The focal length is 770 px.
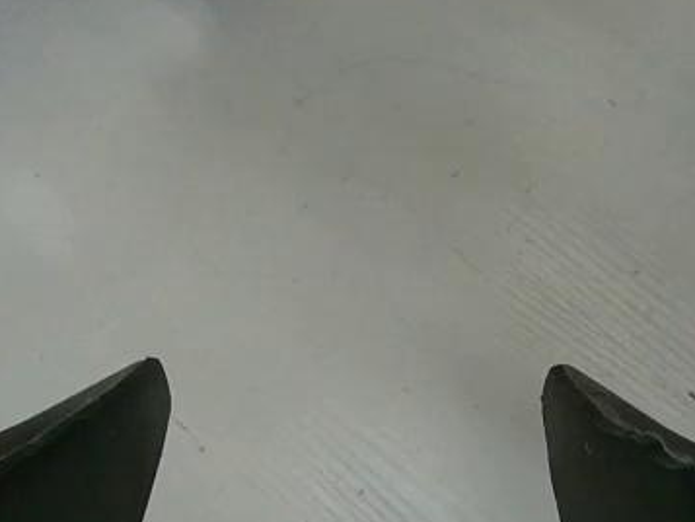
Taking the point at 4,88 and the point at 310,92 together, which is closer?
the point at 310,92

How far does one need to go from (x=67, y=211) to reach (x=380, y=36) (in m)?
0.165

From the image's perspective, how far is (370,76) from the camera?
1.089 ft

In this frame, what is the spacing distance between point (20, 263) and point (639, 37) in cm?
29.3

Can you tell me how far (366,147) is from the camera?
1.075 ft

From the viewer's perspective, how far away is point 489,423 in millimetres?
297

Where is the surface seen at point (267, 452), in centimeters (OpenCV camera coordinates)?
(-3.3, 8.1, 32.0)

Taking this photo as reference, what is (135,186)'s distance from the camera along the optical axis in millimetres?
355

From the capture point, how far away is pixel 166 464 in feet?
1.086

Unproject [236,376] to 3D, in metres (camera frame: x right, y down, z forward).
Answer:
(-0.047, 0.050, 0.328)

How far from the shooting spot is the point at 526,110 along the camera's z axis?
31.2cm

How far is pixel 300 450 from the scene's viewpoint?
31.6cm

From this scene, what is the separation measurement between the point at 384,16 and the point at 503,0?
0.167 feet

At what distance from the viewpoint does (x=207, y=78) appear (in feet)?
1.158

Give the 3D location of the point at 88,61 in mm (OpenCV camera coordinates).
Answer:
(-123, -94, 372)

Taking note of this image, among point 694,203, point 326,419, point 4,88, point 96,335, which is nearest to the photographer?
point 694,203

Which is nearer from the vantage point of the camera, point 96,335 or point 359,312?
point 359,312

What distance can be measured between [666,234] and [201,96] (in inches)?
8.25

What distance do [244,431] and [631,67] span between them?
0.717 ft

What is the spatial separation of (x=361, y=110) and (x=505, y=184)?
70 millimetres

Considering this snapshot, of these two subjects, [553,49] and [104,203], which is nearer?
[553,49]

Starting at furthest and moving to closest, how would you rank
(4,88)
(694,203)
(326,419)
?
(4,88) > (326,419) > (694,203)

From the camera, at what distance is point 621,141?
0.300m
